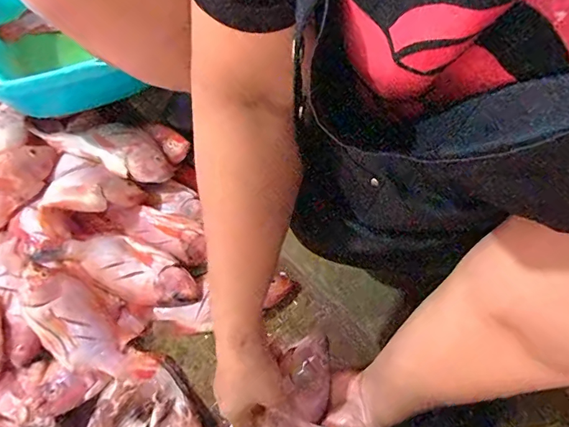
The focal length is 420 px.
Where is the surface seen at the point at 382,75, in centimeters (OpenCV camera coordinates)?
(3.7, -5.3, 16.1)

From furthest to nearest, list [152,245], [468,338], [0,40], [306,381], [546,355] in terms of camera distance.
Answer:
[0,40], [152,245], [306,381], [468,338], [546,355]

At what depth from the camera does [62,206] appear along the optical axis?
555 millimetres

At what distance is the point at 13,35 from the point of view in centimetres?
68.2

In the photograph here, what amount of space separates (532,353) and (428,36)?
21.8 cm

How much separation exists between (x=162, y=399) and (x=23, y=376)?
6.72 inches

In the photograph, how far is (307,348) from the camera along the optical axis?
0.462 m

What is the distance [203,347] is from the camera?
0.602 metres

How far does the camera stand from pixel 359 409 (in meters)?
0.424

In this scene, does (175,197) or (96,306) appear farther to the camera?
(175,197)

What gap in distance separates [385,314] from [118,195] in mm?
400

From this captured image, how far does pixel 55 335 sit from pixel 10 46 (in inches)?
17.78

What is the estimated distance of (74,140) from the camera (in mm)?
621

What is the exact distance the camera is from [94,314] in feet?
1.832

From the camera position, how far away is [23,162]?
0.606 m

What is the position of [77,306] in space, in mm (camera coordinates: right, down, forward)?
(-264, 119, 549)

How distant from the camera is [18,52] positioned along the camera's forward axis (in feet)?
2.131

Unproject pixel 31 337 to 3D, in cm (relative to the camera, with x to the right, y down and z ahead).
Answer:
(-32.1, 15.7, 54.8)

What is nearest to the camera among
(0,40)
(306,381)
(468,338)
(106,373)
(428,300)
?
(468,338)

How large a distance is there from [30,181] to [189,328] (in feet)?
1.007

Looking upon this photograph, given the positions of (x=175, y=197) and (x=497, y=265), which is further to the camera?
(x=175, y=197)

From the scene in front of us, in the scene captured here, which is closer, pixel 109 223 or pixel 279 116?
pixel 279 116

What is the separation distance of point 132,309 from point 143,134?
0.248m
